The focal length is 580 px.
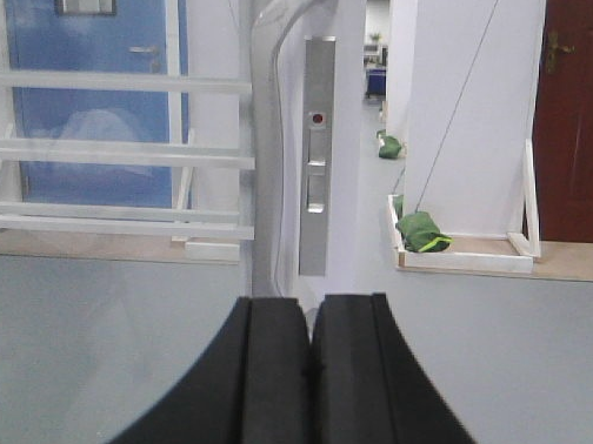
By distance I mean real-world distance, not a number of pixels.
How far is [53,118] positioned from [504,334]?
1.951 m

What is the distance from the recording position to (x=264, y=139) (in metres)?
0.496

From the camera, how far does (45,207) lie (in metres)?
0.559

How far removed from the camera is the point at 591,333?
2.168 m

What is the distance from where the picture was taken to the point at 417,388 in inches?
3.60

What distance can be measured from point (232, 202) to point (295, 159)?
0.235 feet

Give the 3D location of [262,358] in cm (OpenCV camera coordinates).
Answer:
(-0.6, 2.3, 9.9)

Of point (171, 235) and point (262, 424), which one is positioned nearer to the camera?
point (262, 424)

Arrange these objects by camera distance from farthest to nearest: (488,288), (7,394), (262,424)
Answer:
(488,288) > (7,394) > (262,424)

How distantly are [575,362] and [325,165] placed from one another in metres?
1.794

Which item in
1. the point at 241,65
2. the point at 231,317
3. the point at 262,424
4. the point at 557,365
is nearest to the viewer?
the point at 262,424

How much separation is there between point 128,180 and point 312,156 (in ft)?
0.569

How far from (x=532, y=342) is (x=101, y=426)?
179.4 cm

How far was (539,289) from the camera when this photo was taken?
2.536m

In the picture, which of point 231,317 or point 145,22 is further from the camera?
point 145,22

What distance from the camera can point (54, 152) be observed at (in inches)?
21.19

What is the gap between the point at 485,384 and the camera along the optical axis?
1839mm

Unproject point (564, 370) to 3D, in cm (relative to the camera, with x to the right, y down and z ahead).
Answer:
(86.4, 47.9, 192.2)

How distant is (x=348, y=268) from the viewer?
0.537m

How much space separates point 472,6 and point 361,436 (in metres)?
2.966

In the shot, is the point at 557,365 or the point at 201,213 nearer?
the point at 201,213

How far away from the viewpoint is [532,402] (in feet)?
5.771

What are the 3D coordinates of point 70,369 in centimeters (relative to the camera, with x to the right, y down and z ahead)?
(-23.0, 15.0, 61.6)
